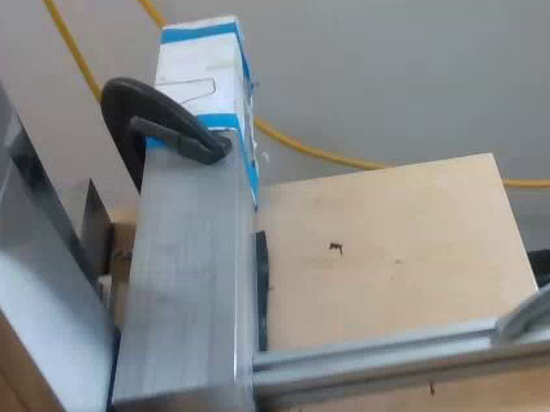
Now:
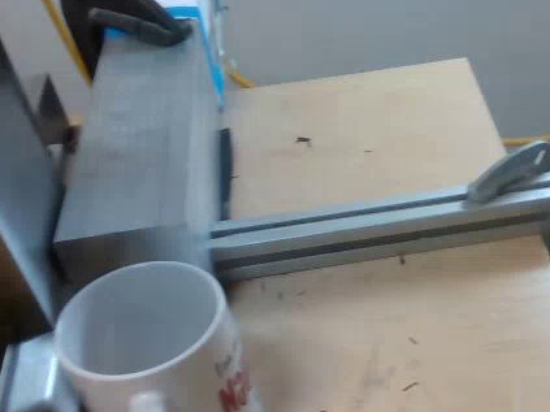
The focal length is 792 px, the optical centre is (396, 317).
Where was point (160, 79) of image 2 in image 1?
[203, 204]
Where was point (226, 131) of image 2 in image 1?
[262, 235]
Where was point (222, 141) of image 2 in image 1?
[258, 247]
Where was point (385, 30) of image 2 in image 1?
[406, 74]
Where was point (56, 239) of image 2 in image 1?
[114, 394]
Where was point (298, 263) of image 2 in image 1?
[334, 392]
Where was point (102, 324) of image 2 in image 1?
out of view
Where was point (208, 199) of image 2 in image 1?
[249, 327]
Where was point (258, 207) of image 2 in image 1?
[294, 325]
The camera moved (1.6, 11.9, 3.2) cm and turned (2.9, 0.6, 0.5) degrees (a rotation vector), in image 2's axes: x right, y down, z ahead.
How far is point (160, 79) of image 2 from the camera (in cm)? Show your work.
Match in image 1: (203, 204)
Lens distortion: small
Corrected for the turn = (203, 204) rotated by (-2.9, -0.6, -0.5) degrees = (195, 246)
Disparity in y = 246 - 79 = 167 px
Pixels from centre = 246 - 317 = -71 px
Depth = (focal length * move down - pixels from centre * move ahead) / disparity = (792 * 11.9 - (-71) * 3.2) / 167 = (9424.8 - (-227.2)) / 167 = 9652 / 167 = 57.8 cm
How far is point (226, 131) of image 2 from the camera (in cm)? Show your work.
Match in image 1: (262, 235)
Lens distortion: small
Corrected for the turn = (262, 235) rotated by (-2.9, -0.6, -0.5) degrees = (253, 276)
Disparity in y = 276 - 131 = 145 px
Pixels from centre = 276 - 317 = -41 px
Depth = (focal length * move down - pixels from centre * move ahead) / disparity = (792 * 11.9 - (-41) * 3.2) / 145 = (9424.8 - (-131.2)) / 145 = 9556 / 145 = 65.9 cm
